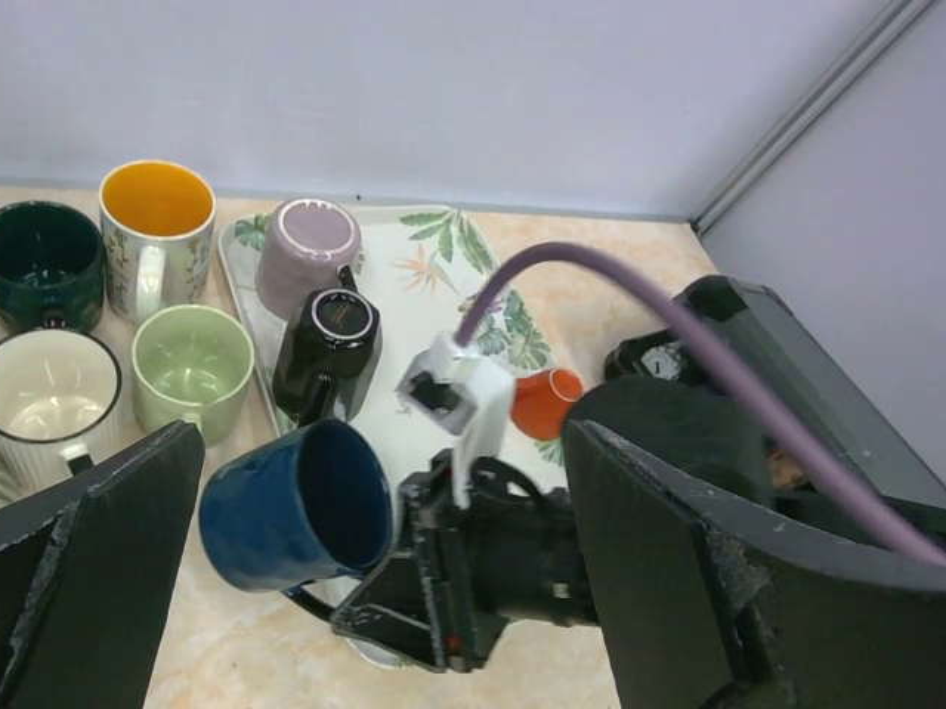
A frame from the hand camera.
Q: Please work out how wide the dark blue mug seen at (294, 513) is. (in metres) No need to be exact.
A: I'd say 0.08 m.
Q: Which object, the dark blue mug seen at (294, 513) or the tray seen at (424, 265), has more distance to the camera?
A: The tray, by depth.
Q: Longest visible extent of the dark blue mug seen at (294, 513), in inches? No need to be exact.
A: I'd put the dark blue mug seen at (294, 513) at 5 in.
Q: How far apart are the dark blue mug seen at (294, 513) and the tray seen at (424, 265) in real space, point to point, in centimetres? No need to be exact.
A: The distance is about 43 cm.
